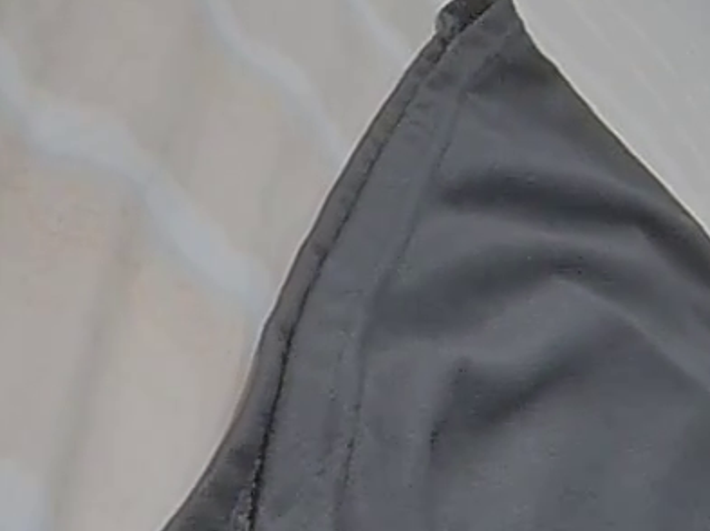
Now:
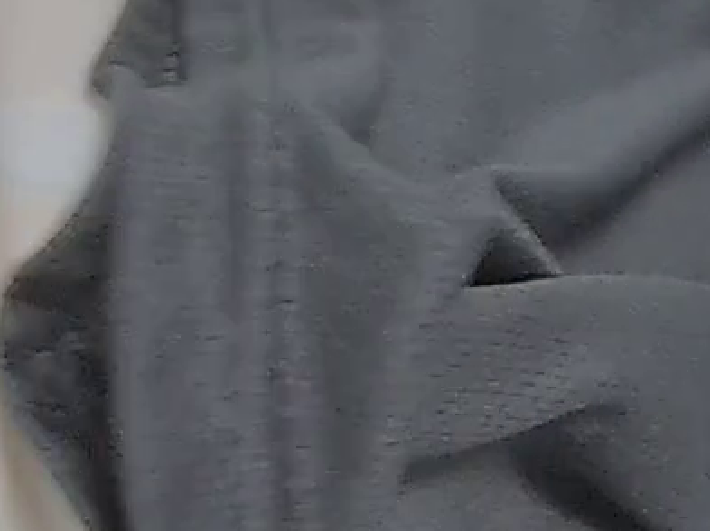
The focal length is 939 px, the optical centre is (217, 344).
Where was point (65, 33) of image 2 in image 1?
[139, 497]
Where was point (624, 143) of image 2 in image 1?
out of view
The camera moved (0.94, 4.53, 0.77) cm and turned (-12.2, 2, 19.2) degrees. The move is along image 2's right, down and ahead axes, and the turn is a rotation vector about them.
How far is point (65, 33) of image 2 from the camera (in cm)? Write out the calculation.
In image 1: (139, 497)
Lens distortion: too large to triangulate
Depth by eye ≈ 14.4 cm
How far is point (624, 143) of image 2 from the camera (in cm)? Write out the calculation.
In image 1: out of view, so can't triangulate
Depth by eye ≈ 21.2 cm
